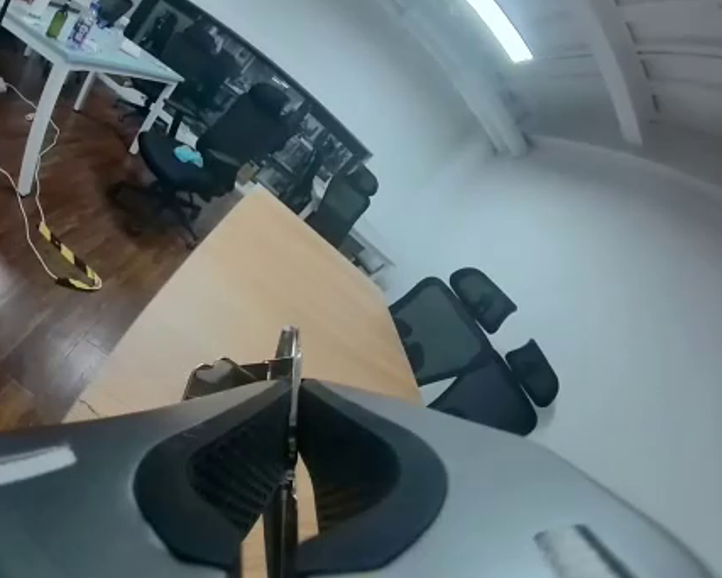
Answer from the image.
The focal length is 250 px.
Input: the depth at the surface at column 497, row 191, in cm? A rough figure will do.
Output: ~179 cm
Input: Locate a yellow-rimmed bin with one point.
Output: I can't see the yellow-rimmed bin here.
Input: Find any table and give the pixel.
Output: column 246, row 279
Input: Am I right that the surface at column 345, row 152 is closer to the camera than the surface at column 323, row 161, or not?
Output: no
